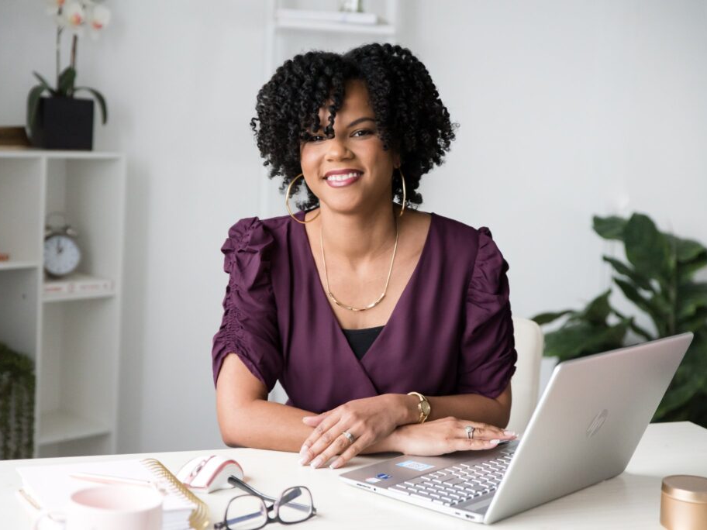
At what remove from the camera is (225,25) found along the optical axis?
11.4 feet

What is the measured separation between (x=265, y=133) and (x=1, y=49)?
4.63 feet

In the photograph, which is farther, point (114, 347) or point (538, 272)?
point (538, 272)

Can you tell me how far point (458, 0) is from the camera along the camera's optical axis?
3763 millimetres

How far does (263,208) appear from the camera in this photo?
356cm

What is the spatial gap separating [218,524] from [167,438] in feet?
8.01

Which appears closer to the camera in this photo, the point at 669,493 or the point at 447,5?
the point at 669,493

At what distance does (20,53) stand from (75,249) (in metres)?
0.67

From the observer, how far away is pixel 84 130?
3.01m

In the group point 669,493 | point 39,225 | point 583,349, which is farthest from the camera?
point 583,349

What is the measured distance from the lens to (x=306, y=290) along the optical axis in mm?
2018

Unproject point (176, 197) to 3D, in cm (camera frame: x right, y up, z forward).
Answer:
(-66, 25, 348)

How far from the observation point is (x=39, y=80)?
9.75 ft

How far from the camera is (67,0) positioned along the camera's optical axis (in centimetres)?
294

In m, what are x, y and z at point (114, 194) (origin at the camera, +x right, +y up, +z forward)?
(-0.80, 0.23, 3.13)

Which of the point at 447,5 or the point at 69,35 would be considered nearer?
the point at 69,35

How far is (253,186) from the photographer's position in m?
3.62

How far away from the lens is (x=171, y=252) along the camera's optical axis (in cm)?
352

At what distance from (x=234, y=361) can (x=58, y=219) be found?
159cm

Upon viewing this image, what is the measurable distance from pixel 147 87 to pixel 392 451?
2098 mm

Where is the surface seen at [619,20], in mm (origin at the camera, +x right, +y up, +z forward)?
(1105, 1015, 3913)

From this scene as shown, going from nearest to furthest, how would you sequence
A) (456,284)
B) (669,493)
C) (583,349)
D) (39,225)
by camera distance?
(669,493) < (456,284) < (39,225) < (583,349)

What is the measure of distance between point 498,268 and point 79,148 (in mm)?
1594
